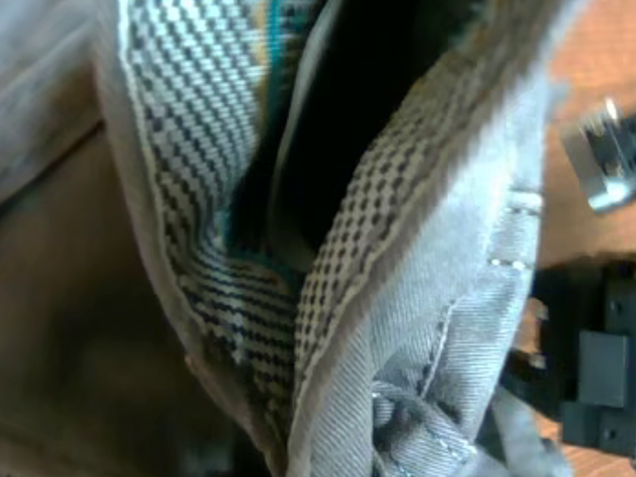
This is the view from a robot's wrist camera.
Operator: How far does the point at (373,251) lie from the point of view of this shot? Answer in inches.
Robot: Around 3.2 in
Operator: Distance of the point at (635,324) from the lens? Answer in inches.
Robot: Around 8.1 in
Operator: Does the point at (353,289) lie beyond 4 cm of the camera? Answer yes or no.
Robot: Yes
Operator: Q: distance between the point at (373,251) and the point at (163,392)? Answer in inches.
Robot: Around 5.5 in
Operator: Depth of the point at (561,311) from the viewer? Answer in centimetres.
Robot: Around 23.7 cm
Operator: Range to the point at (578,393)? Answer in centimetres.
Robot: Around 22.2 cm
